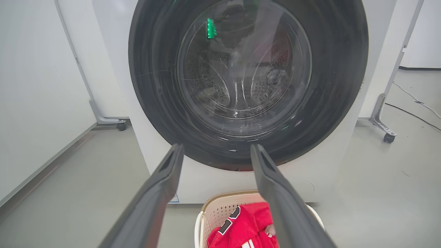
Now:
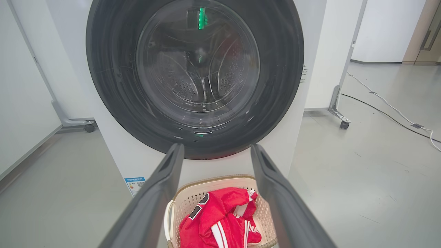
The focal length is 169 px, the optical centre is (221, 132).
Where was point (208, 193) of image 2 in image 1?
[239, 206]
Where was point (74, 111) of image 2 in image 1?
[109, 109]
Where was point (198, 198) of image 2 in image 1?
[228, 211]
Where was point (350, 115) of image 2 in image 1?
[395, 127]
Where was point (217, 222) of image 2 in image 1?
[249, 240]
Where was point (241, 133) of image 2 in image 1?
[281, 145]
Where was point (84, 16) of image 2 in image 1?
[127, 18]
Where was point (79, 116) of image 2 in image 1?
[114, 114]
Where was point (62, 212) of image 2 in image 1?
[93, 208]
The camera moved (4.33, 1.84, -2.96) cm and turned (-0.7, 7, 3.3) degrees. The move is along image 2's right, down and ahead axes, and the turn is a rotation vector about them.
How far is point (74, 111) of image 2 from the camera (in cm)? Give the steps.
Same point in image 1: (109, 109)
Lens distortion: too large to triangulate
Depth by eye ≈ 96.8 cm
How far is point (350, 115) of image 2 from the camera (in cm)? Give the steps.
Same point in image 1: (395, 127)
Lens distortion: too large to triangulate
Depth by eye ≈ 116.0 cm
